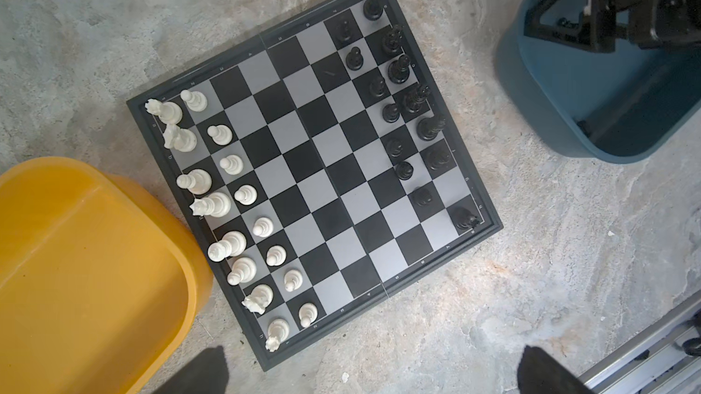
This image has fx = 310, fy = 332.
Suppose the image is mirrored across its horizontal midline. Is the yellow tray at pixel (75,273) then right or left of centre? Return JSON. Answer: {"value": "left"}
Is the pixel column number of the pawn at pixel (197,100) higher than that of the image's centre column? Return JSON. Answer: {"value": "no"}
